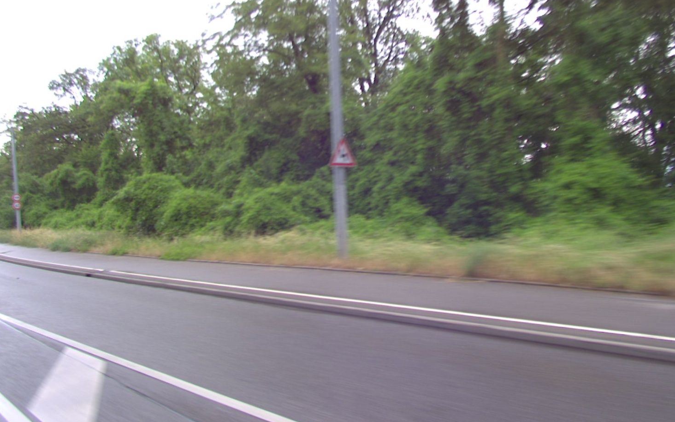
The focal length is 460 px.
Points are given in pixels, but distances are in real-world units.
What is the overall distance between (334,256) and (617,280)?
21.1ft

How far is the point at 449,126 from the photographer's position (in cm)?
1801

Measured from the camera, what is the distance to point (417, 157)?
1911cm

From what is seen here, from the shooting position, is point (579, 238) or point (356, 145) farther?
point (356, 145)

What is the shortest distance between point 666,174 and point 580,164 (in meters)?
3.72

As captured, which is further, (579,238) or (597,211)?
(597,211)

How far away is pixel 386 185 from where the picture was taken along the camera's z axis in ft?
62.2

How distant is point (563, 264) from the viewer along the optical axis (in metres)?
8.34

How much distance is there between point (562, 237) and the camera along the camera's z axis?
35.2 ft

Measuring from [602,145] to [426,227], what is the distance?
614 centimetres

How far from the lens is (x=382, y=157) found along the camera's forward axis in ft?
65.7

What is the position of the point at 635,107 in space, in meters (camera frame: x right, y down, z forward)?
(11.62, -3.93, 17.99)

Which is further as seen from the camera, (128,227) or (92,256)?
(128,227)

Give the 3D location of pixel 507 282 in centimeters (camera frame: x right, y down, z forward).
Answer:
(320, 131, 863)

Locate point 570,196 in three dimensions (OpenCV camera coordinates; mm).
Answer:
(6713, -396, 13237)

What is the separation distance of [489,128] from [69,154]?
51959 millimetres

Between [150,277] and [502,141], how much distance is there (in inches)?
488

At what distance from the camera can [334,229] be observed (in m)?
15.7

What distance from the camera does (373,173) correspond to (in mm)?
19957

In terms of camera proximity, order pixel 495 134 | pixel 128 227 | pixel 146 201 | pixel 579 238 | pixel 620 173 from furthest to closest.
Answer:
pixel 128 227
pixel 146 201
pixel 495 134
pixel 620 173
pixel 579 238

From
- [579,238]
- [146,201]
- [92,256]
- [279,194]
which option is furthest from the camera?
[146,201]

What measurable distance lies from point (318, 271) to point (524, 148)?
29.8 feet

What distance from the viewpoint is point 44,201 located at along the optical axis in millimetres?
46343
